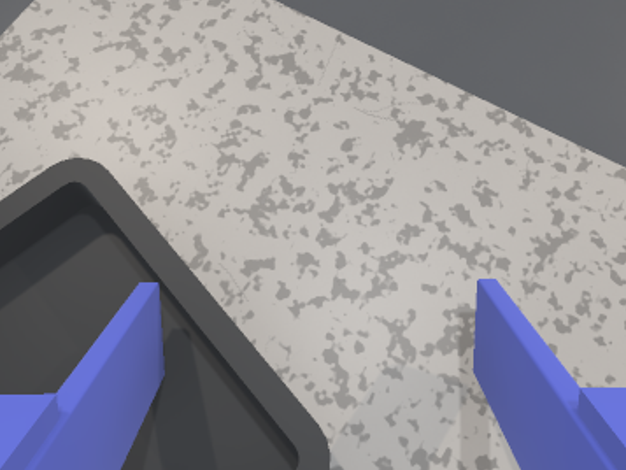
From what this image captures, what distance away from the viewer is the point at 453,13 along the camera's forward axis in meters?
0.195

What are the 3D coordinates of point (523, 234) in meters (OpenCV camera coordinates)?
(0.055, 0.000, 0.170)

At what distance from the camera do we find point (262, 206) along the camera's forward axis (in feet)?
0.569

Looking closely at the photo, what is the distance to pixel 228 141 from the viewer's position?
180 mm

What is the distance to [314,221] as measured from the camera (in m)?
0.172

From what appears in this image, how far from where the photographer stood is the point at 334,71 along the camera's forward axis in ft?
0.614

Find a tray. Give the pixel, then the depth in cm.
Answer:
[32,334], 15.9 cm

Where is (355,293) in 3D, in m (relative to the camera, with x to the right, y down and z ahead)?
(0.010, 0.014, 0.165)

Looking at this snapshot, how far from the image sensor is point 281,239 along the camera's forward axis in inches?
6.70

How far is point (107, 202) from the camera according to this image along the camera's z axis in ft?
0.509

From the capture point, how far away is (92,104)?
0.603 feet
